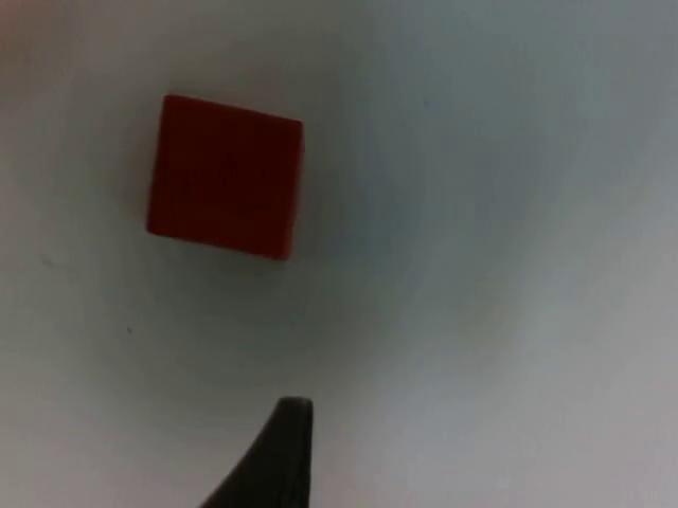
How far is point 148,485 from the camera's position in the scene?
0.273 meters

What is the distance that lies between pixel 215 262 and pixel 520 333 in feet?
0.437

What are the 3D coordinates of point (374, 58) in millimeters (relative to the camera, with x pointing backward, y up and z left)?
(-277, 92, -16)

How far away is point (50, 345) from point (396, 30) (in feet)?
0.650

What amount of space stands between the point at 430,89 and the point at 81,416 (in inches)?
7.97

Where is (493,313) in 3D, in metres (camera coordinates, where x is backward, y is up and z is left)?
(-0.276, -0.018, -0.066)

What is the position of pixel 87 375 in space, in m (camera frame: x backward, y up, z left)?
(-0.273, -0.043, 0.105)

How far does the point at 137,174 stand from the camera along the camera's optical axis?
27.4 cm

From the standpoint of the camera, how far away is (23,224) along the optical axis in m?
0.273

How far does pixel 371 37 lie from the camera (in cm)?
27.7

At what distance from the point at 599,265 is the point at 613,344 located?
3.4cm

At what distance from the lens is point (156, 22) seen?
275 millimetres

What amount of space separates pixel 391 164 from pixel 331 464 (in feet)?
0.427

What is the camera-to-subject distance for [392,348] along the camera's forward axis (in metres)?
0.275

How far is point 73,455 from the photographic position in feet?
0.895

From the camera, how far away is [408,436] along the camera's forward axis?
27.4cm

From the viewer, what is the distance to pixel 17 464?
27.2 centimetres
